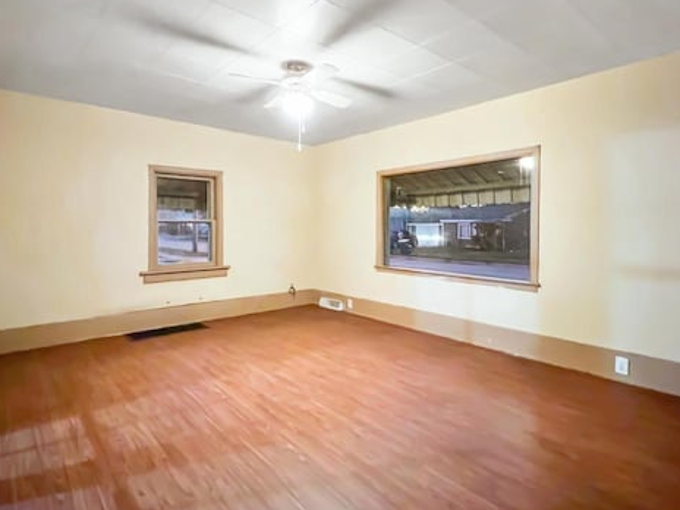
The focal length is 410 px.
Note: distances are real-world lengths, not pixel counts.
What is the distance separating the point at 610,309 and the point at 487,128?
208cm

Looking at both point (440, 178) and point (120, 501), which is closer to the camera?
point (120, 501)

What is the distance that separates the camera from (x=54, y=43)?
2891 millimetres

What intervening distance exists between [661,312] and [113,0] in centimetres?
438

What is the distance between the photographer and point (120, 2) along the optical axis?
2.37m

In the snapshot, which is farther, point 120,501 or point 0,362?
point 0,362

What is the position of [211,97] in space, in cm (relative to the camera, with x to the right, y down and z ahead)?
(-131, -161, 411)

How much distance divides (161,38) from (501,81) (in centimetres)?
284

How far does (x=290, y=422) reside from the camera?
8.97ft

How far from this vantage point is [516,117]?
4026 mm

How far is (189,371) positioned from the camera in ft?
11.9

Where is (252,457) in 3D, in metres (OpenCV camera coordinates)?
(-0.49, 1.13, 2.32)

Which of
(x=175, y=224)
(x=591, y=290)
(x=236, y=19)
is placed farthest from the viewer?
(x=175, y=224)

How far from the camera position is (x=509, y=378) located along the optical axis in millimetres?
3530

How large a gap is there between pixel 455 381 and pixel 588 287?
144cm

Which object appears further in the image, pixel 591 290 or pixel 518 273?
pixel 518 273

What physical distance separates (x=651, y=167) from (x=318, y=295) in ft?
14.8

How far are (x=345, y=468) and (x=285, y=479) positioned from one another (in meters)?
0.33

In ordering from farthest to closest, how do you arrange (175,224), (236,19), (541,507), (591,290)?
(175,224) > (591,290) > (236,19) > (541,507)

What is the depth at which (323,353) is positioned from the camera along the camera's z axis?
4.16 m

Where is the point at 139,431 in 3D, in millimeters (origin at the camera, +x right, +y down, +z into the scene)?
(-1265, 1110, 2602)

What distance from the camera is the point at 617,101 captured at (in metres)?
3.36

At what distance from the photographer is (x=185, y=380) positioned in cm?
344
